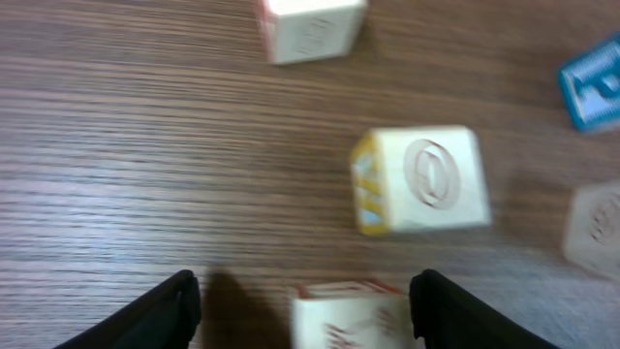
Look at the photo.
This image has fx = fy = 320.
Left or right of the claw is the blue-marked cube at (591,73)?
Right.
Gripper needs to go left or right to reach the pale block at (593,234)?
Right.
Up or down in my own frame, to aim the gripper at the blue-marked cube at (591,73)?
Up.
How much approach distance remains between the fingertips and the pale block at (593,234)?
Approximately 3.2cm.
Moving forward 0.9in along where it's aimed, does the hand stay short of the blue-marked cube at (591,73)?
Yes.
